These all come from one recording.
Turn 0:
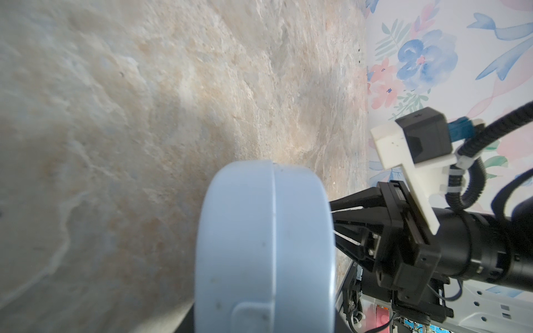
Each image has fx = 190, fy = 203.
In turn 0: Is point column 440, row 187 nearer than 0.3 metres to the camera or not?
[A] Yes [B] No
[A] Yes
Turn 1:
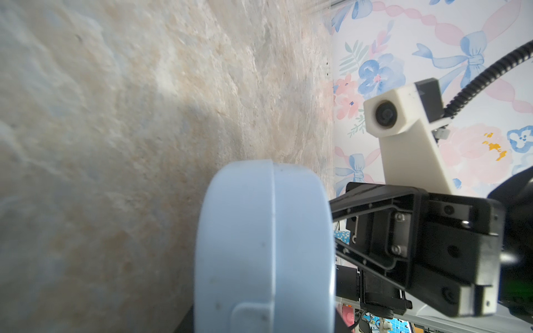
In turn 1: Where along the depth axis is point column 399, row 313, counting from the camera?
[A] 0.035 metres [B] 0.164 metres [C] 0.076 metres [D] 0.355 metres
[D] 0.355 metres
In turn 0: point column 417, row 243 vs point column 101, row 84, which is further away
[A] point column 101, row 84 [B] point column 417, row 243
[B] point column 417, row 243
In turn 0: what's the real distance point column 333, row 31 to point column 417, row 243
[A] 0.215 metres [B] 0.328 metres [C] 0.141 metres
[B] 0.328 metres
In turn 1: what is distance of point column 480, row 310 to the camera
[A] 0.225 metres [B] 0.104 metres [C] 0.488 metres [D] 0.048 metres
[B] 0.104 metres
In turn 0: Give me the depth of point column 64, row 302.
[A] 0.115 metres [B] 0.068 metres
[B] 0.068 metres
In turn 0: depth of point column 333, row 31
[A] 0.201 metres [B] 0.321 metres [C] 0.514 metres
[B] 0.321 metres
